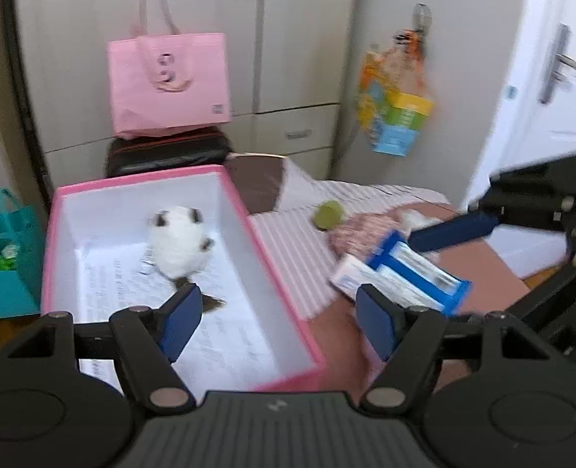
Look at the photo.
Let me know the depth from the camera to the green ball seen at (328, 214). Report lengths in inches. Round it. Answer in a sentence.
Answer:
Along the camera's viewing axis, the green ball seen at (328, 214) is 20 inches out.
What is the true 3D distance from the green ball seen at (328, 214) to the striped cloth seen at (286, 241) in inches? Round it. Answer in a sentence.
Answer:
The distance of the green ball seen at (328, 214) from the striped cloth seen at (286, 241) is about 3 inches.
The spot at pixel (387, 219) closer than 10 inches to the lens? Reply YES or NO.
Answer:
NO.
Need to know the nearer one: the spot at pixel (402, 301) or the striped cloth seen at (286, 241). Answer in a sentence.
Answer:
In this photo, of the spot at pixel (402, 301) and the striped cloth seen at (286, 241), the one closer to the camera is the spot at pixel (402, 301).
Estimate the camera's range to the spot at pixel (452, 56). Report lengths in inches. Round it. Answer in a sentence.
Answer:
The estimated depth of the spot at pixel (452, 56) from the camera is 31 inches.
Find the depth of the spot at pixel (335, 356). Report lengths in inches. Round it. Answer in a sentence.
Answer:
In camera coordinates, the spot at pixel (335, 356) has a depth of 15 inches.
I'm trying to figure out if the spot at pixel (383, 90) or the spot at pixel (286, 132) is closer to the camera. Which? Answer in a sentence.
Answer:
The nearer to the camera, of the spot at pixel (383, 90) and the spot at pixel (286, 132), is the spot at pixel (383, 90).
